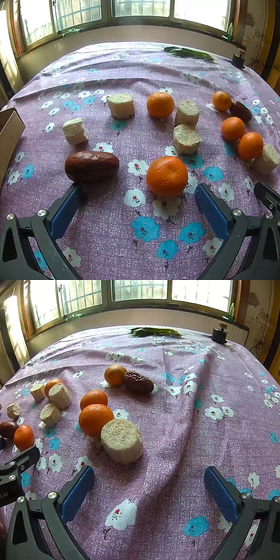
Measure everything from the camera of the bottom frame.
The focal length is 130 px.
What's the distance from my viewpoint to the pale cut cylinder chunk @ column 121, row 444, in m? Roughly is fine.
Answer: around 0.10 m
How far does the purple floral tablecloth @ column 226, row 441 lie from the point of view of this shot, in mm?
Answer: around 122 mm
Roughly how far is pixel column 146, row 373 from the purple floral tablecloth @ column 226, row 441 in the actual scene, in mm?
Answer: around 155 mm
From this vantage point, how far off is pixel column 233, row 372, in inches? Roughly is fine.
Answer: around 9 in
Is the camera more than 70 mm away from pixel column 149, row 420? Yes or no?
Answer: yes
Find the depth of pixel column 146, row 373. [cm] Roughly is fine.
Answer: around 21 cm
